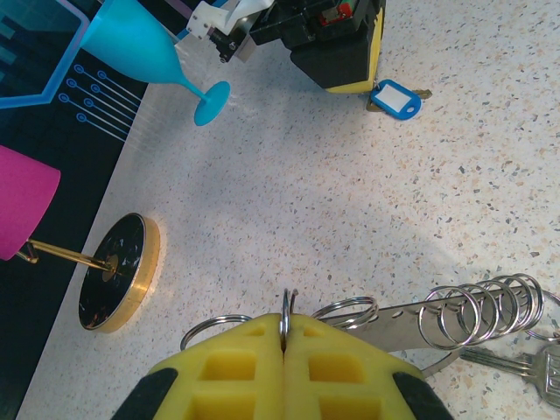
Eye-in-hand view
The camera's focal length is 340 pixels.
is the robot's hand on the left or right of the silver key at (529, 368) in this shot?

left

Would the blue-tagged key at (395, 98) require a move to the left to line up with the stationary gripper? Answer yes or no.

Yes

Does 5 cm of forward motion overshoot the silver key at (529, 368), in terms of where the gripper's fingertips end up? Answer yes or no.

Yes

The blue-tagged key at (395, 98) is the target. Does the silver key at (529, 368) need to go farther from the camera or closer to it to reach it? Answer with one word.

farther

To get to the blue-tagged key at (395, 98), does the silver key at (529, 368) need to travel up or down in the frame?

up

